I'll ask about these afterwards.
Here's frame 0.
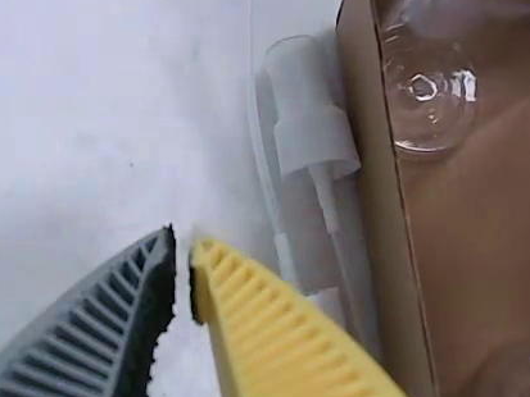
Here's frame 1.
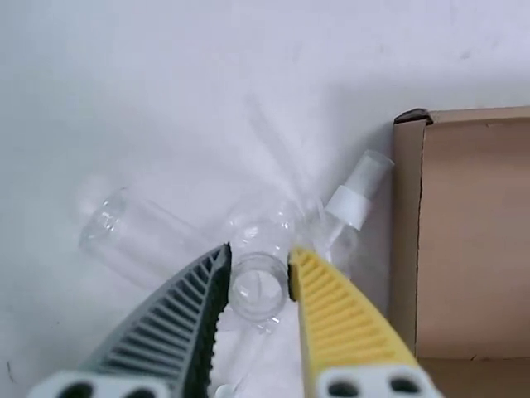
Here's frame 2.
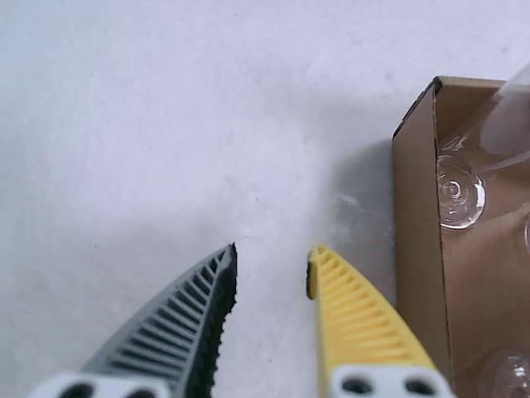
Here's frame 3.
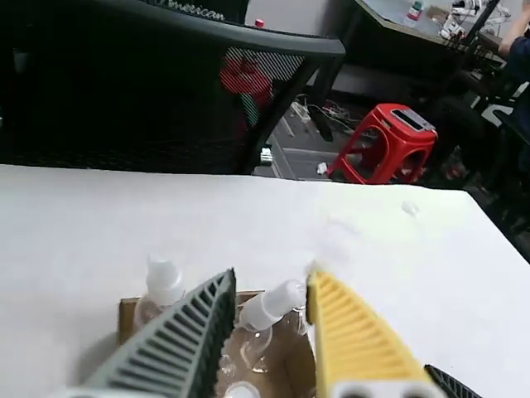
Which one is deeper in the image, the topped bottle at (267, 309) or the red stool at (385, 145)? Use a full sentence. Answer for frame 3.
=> From the camera's viewpoint, the farther of the red stool at (385, 145) and the topped bottle at (267, 309) is the red stool.
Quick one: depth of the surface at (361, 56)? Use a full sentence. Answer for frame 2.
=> From the look of it, the surface at (361, 56) is 22.5cm from the camera.
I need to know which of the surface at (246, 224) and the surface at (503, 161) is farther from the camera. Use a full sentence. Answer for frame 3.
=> Of the surface at (246, 224) and the surface at (503, 161), the one sitting further away is the surface at (503, 161).
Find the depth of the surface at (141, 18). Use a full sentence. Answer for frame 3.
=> Relative to the camera, the surface at (141, 18) sits at a depth of 40.7cm.
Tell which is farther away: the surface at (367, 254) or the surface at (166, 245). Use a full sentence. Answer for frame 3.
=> Checking the surface at (367, 254) against the surface at (166, 245), the farther from the camera turns out to be the surface at (367, 254).
